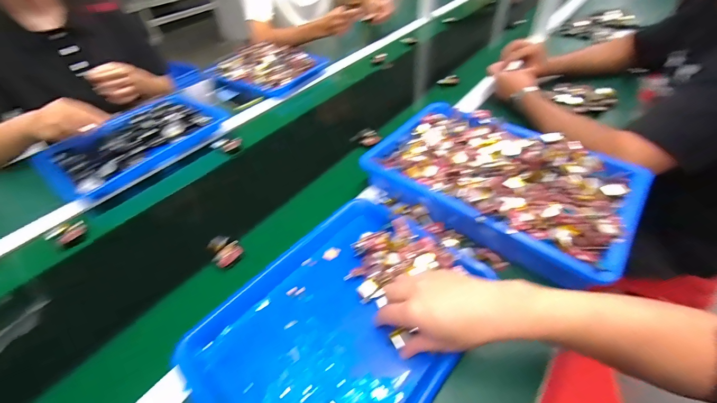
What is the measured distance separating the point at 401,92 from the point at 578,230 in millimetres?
1302

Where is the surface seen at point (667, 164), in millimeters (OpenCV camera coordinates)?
(463, -55, 461)

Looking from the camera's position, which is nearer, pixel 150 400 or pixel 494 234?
pixel 150 400

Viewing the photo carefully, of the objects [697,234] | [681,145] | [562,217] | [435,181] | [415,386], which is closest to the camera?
[415,386]

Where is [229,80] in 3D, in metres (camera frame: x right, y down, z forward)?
(-0.355, -0.333, 0.845)

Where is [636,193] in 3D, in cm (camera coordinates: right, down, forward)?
(39.3, -1.2, 43.4)

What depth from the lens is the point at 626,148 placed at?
1.634 feet

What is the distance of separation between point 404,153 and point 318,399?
39.2 cm

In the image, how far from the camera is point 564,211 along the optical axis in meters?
0.405

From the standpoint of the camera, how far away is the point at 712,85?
58.1cm

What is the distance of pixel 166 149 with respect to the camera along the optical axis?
0.640 m

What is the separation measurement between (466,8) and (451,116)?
160.0cm

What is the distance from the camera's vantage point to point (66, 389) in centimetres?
51.4

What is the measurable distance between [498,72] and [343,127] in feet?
1.506

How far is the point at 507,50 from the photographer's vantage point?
0.720 meters

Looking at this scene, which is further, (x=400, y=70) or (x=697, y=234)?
(x=400, y=70)

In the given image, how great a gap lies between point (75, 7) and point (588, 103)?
1216 millimetres

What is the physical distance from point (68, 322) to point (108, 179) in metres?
0.488

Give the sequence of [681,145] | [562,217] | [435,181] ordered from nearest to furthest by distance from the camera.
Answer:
[562,217] < [435,181] < [681,145]

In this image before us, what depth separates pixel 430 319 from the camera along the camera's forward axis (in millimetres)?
300

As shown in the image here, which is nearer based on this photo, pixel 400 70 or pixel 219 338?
pixel 219 338

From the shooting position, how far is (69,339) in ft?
2.515

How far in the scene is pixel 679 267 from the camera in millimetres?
688
